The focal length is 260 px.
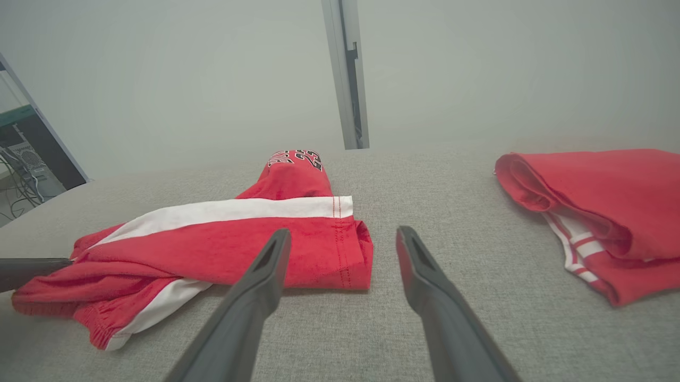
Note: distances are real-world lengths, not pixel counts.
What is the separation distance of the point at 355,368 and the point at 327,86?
63.9cm

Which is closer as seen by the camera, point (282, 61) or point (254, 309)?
point (254, 309)

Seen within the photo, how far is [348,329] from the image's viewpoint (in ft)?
0.557

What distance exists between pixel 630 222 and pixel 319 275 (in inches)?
8.00

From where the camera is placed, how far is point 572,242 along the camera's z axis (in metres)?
0.183

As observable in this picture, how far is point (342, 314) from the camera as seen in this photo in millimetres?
178

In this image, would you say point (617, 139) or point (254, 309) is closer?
point (254, 309)

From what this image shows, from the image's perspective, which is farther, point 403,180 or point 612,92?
point 612,92

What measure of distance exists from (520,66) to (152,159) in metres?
1.056

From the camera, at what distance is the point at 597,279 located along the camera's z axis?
6.45 inches

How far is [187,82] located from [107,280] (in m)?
0.674

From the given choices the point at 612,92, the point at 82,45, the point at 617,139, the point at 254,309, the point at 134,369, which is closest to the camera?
the point at 254,309

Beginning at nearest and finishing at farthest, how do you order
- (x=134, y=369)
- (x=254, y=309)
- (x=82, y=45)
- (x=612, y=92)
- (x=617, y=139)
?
1. (x=254, y=309)
2. (x=134, y=369)
3. (x=617, y=139)
4. (x=612, y=92)
5. (x=82, y=45)

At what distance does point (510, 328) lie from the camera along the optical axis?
0.510 ft

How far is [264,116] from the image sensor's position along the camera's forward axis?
711 mm

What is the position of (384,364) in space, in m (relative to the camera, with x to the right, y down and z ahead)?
(0.026, 0.088, 0.151)

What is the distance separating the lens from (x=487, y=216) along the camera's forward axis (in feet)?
0.765

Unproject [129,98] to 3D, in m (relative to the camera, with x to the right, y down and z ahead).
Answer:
(-0.598, -0.326, 0.727)

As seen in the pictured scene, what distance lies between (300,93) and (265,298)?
675mm

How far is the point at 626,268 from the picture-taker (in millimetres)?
159

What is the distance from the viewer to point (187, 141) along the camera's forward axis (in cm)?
78.6

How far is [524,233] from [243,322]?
0.226m

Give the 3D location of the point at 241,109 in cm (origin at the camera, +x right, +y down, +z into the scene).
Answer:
(-26.6, -28.0, 70.8)
